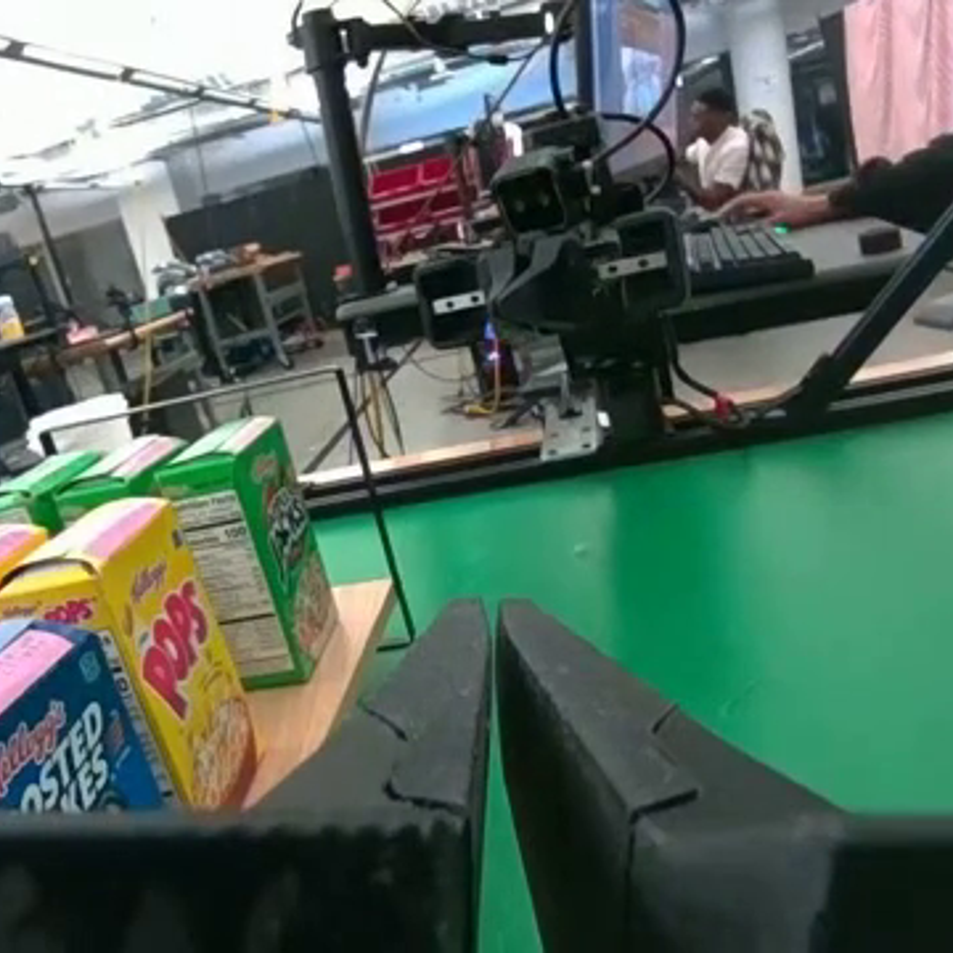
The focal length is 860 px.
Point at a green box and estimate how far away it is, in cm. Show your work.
Location: (231, 485)
Edge pixels: (209, 435), (311, 667)
Size in the image = sqrt((311 - 209)^2 + (667 - 435)^2) = 253 px
Actual size ≈ 12.7 cm
Depth = focal length * actual size / size in the image = 860 * 12.7 / 253 = 43.2 cm
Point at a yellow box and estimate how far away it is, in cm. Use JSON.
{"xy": [107, 581], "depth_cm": 28.6}
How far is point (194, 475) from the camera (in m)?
0.40
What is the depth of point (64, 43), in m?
4.65
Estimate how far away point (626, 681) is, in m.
0.08
